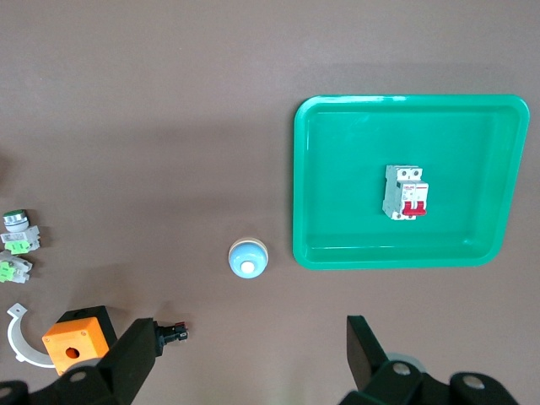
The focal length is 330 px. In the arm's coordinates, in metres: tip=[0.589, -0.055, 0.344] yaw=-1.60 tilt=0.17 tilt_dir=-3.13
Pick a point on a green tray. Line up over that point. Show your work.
Green tray: at (304, 169)
Spot straight below the gripper: (260, 178)
Error right in the image ≈ 0.063 m
Error up in the image ≈ 0.019 m
Image right, in the arm's axes = (cos(yaw), sin(yaw)) = (cos(-1.60), sin(-1.60)) = (-0.029, -1.000)
Image up, in the arm's axes = (-sin(yaw), cos(yaw)) = (1.000, -0.029)
Move = error right × image right + error up × image up = 0.063 × (-0.029, -1.000) + 0.019 × (1.000, -0.029) = (0.017, -0.064) m
New position = tip + move = (0.589, -0.055) + (0.017, -0.064) = (0.606, -0.119) m
Distance to move = √(0.017² + (-0.064)²) = 0.066 m
Lined up before the move (within 0.02 m)? 0.066 ≥ 0.02, so no
